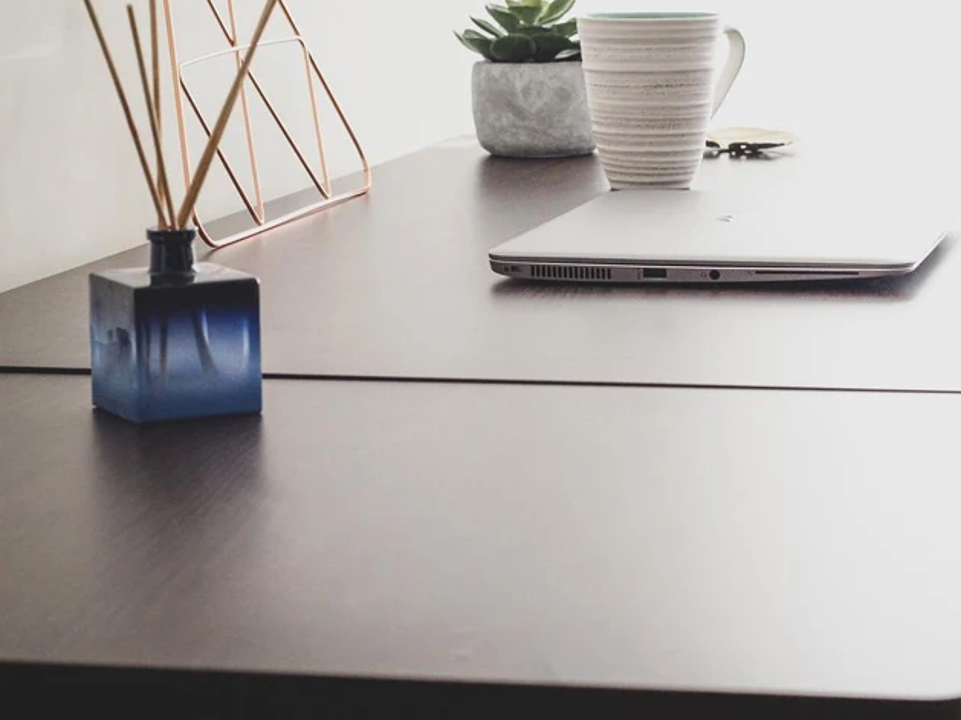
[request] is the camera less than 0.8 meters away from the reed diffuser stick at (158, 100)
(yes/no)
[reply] no
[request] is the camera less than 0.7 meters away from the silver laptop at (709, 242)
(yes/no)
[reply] no
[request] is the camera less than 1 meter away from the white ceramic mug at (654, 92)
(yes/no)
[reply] no
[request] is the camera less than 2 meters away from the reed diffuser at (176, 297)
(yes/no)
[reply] yes
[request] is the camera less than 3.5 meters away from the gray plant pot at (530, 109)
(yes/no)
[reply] yes
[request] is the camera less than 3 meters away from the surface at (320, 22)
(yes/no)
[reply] yes
